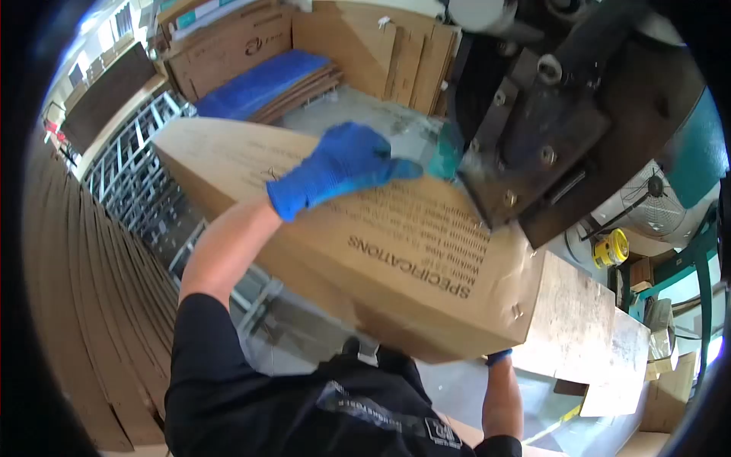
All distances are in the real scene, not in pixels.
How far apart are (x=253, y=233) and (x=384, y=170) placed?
0.539ft

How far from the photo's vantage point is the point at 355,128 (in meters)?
0.24

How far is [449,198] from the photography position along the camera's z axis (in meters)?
0.26

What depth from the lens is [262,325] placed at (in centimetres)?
112.7

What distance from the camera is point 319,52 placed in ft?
5.82

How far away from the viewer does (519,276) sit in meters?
0.22

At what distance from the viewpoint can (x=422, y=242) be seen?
0.816ft

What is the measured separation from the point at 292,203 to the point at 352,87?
233.9 centimetres

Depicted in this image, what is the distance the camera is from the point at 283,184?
23.2 cm

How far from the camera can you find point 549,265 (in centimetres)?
129.8

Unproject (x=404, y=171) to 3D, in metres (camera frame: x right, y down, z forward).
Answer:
(0.029, -0.063, 0.250)

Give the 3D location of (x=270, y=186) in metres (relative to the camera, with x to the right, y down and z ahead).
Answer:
(-0.116, -0.046, 0.229)

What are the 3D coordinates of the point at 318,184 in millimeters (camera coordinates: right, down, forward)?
(-63, -48, 238)

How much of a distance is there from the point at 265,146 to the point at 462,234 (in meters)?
0.31

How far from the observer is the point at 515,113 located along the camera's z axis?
0.15 meters

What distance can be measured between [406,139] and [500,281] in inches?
78.98
